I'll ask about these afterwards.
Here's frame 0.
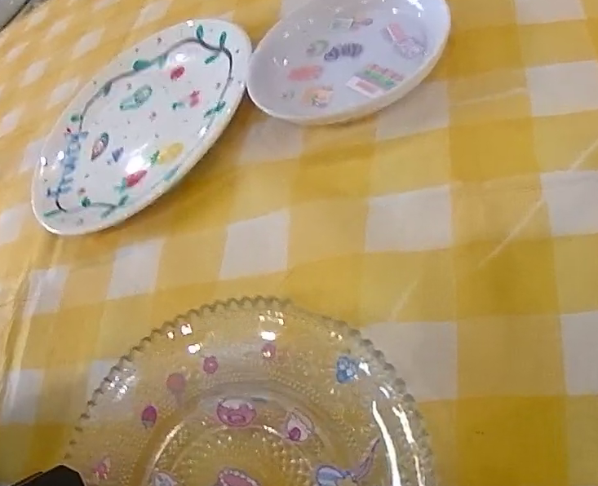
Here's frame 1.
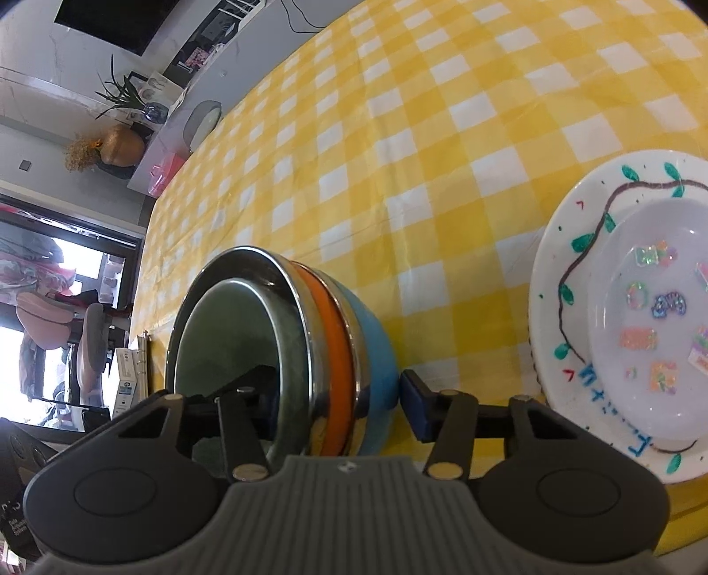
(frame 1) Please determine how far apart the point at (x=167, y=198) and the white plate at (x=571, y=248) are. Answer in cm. Around 71.5cm.
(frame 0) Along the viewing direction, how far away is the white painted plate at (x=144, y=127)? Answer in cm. I'd say 32.5cm.
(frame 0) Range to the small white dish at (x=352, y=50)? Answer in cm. It's 28.5cm away.
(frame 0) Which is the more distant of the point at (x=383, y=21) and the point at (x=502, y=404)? The point at (x=383, y=21), by depth.
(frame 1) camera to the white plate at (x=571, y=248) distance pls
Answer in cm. The depth is 12.4cm.
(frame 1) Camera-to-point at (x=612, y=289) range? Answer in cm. Close to 10.9cm.
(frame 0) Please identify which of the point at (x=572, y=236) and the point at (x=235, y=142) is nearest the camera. the point at (x=572, y=236)
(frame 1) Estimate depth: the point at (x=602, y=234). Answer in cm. That's 11.6cm.
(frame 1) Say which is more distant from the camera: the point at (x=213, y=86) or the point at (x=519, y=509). The more distant is the point at (x=213, y=86).
